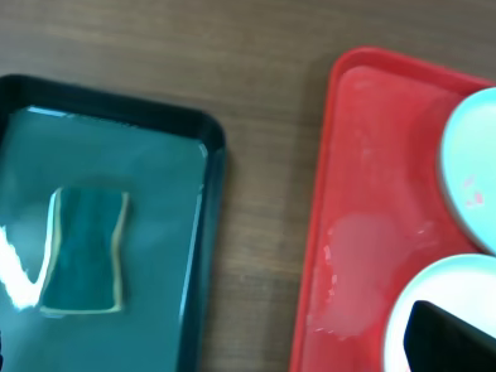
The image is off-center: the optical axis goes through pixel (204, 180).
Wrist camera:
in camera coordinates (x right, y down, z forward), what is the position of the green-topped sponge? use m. (-0.083, 0.076, 0.281)
